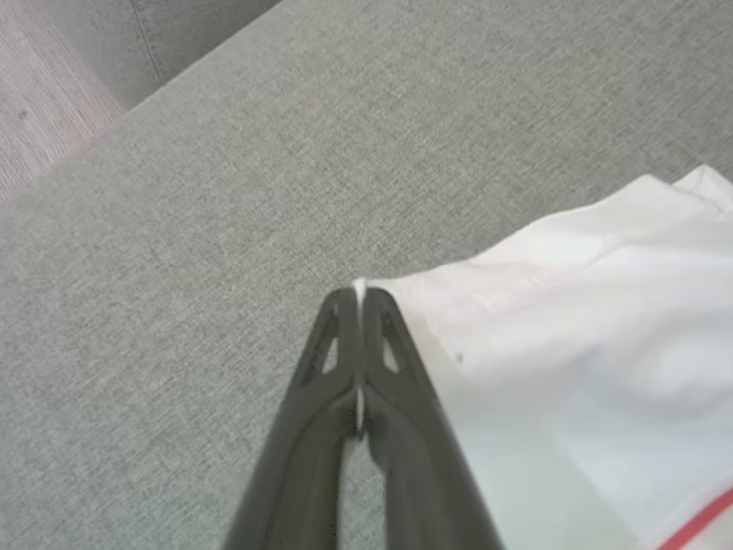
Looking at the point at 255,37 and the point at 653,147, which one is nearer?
the point at 653,147

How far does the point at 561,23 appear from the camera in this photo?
18.7 cm

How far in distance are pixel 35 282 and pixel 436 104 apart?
0.15m

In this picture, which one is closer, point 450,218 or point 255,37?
point 450,218

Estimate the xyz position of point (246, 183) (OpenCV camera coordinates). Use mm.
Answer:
(-41, -32, 181)

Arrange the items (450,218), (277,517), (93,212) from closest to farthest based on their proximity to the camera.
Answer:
(277,517) < (450,218) < (93,212)

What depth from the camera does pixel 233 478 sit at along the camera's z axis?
0.15 meters

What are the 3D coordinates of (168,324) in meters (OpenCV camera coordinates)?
(-0.062, 0.016, 0.166)

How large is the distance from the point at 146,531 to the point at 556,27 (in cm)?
21.1

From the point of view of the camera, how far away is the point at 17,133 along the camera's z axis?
624mm

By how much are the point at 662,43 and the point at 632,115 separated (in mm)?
32

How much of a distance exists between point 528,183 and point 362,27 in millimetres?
90

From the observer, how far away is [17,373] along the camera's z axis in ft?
0.55

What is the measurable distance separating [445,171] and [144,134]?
11.6 cm

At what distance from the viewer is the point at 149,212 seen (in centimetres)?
18.2

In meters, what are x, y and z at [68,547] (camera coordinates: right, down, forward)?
(-0.085, 0.078, 0.148)

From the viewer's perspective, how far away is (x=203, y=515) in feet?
0.48

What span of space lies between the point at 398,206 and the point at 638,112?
85mm

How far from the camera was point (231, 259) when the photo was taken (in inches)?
6.72

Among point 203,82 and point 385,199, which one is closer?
point 385,199

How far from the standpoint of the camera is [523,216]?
16.4 centimetres

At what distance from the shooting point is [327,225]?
171 millimetres

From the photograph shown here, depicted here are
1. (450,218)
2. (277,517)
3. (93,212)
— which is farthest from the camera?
(93,212)
